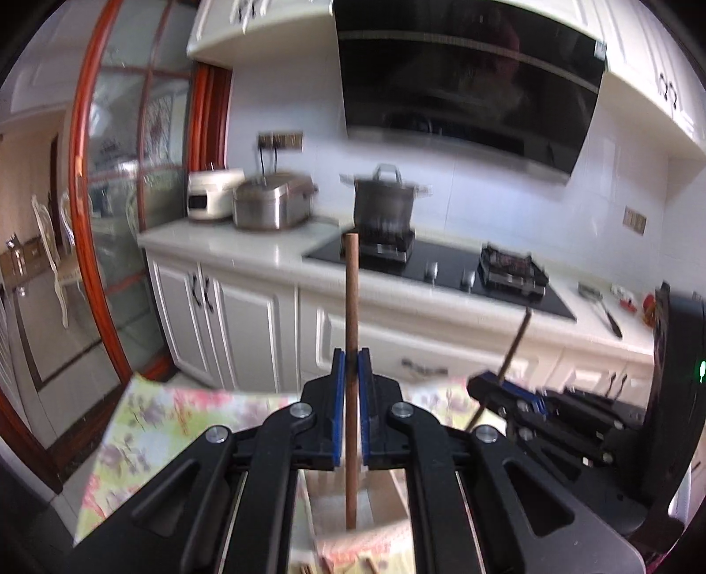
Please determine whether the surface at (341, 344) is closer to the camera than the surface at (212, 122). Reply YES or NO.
YES.
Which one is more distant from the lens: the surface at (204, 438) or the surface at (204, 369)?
The surface at (204, 369).
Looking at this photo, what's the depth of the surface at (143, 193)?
Approx. 95.9cm.
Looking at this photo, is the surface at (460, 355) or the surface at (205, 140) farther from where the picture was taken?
The surface at (205, 140).
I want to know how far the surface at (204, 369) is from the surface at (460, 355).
Approx. 106.1cm.
